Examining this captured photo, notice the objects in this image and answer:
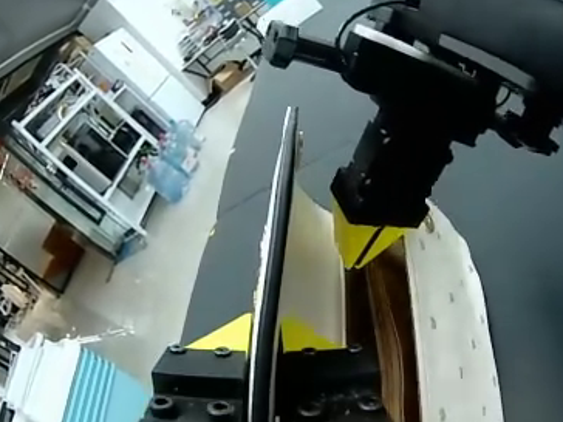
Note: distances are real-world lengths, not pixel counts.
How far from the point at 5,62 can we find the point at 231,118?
131.00 inches

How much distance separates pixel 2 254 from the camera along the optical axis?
3.568 m

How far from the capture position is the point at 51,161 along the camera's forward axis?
98.63 inches

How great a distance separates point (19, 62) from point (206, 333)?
4881 millimetres

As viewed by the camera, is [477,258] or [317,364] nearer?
[317,364]

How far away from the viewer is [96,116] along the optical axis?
3430 mm

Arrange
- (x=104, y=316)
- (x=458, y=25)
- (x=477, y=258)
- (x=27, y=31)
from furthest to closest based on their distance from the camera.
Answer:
(x=27, y=31)
(x=104, y=316)
(x=477, y=258)
(x=458, y=25)

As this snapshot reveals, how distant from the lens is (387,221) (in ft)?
0.501

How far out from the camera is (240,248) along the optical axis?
513 millimetres

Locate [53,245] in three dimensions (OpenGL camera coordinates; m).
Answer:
(-3.530, -0.558, -4.180)

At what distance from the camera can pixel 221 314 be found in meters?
0.438

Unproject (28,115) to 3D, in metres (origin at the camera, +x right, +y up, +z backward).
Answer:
(-2.540, 0.958, -2.471)

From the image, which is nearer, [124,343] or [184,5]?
[124,343]

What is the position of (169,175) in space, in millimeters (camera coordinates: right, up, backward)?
(-1084, 343, -3034)

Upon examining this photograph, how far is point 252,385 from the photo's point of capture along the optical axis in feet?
0.242

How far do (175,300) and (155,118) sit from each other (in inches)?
107.86

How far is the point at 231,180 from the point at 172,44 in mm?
5254

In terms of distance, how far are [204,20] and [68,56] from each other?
90.11 inches

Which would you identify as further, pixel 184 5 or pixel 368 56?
pixel 184 5

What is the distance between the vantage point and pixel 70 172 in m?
2.637

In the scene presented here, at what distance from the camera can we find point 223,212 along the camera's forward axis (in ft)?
2.059

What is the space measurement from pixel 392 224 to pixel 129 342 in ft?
8.292

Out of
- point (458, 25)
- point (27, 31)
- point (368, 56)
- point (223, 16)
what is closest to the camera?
point (458, 25)
